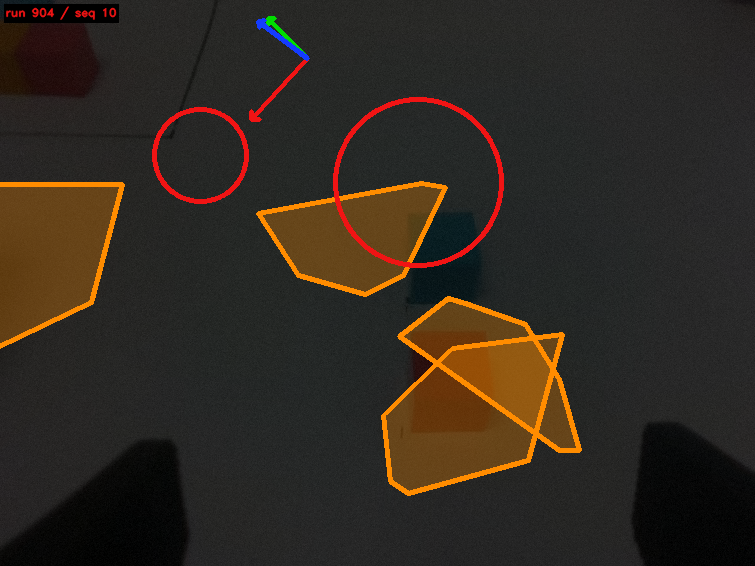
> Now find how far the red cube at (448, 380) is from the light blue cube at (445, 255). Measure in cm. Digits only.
7.7
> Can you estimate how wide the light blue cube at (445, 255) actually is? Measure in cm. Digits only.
3.9
